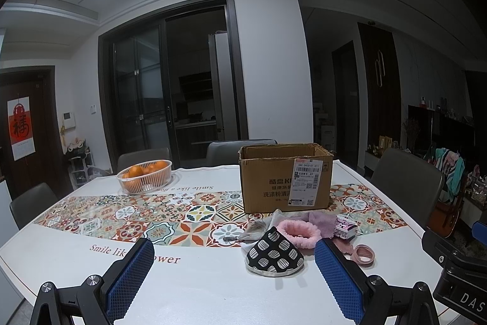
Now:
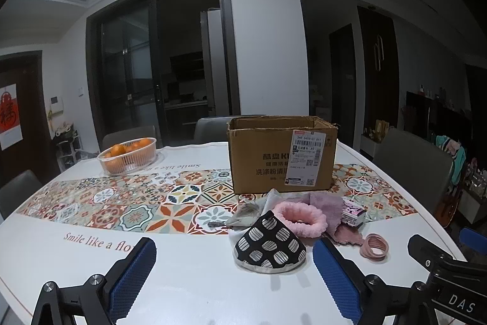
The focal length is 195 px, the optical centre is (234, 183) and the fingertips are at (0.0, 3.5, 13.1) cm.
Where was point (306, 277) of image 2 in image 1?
[304, 279]
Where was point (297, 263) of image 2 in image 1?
[296, 268]
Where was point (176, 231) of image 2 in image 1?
[196, 244]
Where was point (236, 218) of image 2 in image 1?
[247, 234]
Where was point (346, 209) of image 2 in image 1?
[339, 225]
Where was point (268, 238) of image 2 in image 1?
[273, 248]
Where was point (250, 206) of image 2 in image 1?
[259, 223]
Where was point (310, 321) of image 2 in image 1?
[309, 319]
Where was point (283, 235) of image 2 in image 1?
[284, 245]
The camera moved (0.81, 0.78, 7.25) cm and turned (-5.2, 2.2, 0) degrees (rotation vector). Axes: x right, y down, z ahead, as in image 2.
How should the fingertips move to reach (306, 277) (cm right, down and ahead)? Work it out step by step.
In image 1: (304, 279)
Lens distortion: too large to triangulate
Depth ≈ 23.2 cm
Right of the camera ≈ 9.9 cm
Down from the camera ≈ 12.8 cm
From the fingertips = (right, down, depth) − fingertips = (9.9, 12.8, 23.2) − (0.0, 3.5, 13.1) = (9.9, 9.3, 10.1) cm
Is that point where the fingertips would close? no
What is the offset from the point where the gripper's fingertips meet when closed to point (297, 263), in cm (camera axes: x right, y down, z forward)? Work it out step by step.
In image 1: (296, 268)
Lens distortion: too large to triangulate
Depth ≈ 24.2 cm
Right of the camera ≈ 8.6 cm
Down from the camera ≈ 10.9 cm
From the fingertips = (right, down, depth) − fingertips = (8.6, 10.9, 24.2) − (0.0, 3.5, 13.1) = (8.6, 7.4, 11.1) cm
Is that point where the fingertips would close? no
